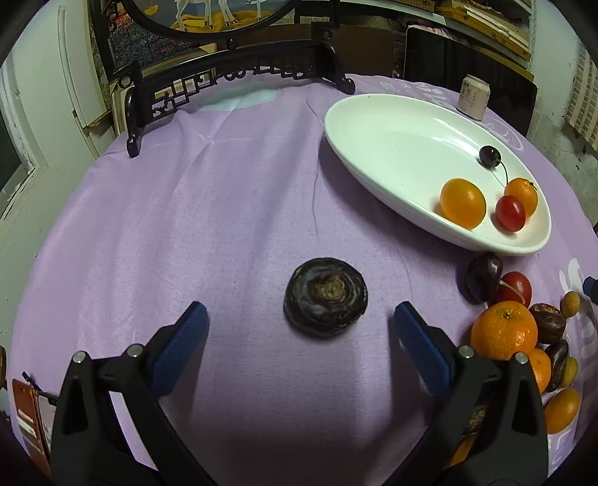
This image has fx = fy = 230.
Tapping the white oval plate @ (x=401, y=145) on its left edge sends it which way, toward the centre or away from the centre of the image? away from the centre
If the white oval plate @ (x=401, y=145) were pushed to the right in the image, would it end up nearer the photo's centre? no
